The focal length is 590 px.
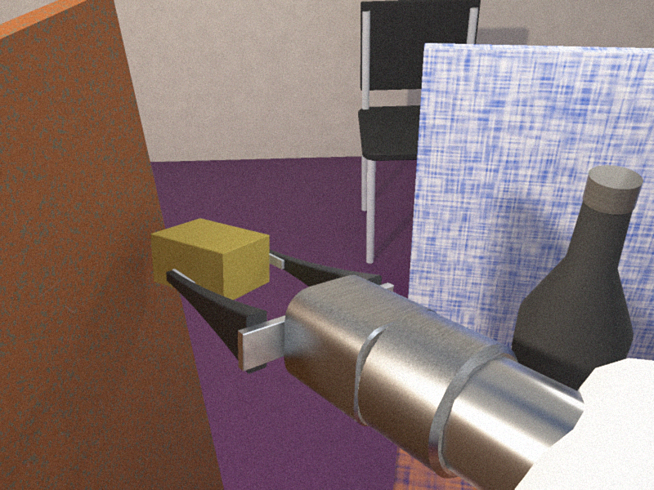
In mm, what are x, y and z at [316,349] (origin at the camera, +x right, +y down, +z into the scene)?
(-5, 55, 308)

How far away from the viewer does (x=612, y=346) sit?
38.1 centimetres

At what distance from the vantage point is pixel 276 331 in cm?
32.7

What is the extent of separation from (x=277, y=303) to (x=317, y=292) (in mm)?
1734

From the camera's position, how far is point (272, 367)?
5.883 feet

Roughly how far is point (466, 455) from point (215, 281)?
22.9 cm

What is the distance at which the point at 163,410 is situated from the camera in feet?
1.782

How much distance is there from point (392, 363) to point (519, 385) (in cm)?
5.7

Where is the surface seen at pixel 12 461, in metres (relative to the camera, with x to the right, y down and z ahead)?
(-0.184, 0.127, 0.343)

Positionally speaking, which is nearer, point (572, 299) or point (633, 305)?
point (572, 299)

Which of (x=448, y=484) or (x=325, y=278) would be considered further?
(x=448, y=484)

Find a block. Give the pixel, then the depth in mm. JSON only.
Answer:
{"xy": [212, 256], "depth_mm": 411}

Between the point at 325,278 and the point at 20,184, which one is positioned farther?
the point at 325,278

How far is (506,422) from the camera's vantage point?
0.234 m

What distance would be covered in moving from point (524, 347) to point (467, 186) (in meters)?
0.397

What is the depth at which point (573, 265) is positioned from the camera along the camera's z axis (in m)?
0.376

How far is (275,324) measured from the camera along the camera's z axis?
326mm

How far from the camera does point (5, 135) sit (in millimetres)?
316
